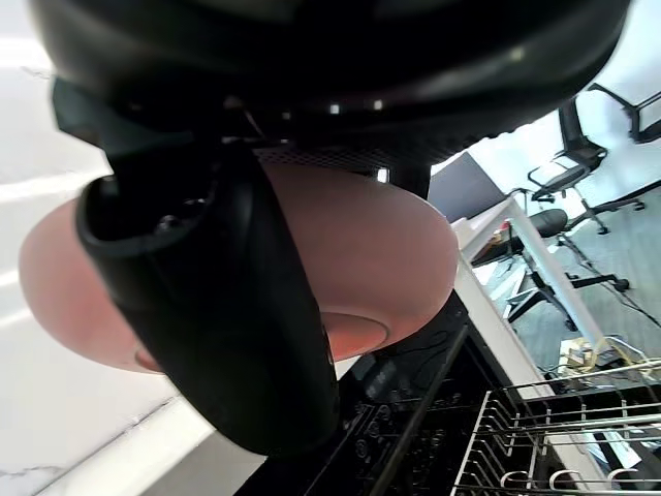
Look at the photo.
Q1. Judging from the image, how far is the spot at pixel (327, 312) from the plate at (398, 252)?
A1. Looks like 0.028 m.

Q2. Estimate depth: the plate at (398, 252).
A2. Looks like 0.093 m.

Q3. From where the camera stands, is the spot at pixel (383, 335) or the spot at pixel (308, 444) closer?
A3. The spot at pixel (308, 444), it seems.

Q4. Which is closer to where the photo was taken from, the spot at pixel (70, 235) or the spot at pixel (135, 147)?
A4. The nearer one is the spot at pixel (135, 147).

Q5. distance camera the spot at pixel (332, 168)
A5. Maybe 0.083 m.

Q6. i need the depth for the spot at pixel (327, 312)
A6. Roughly 0.094 m.

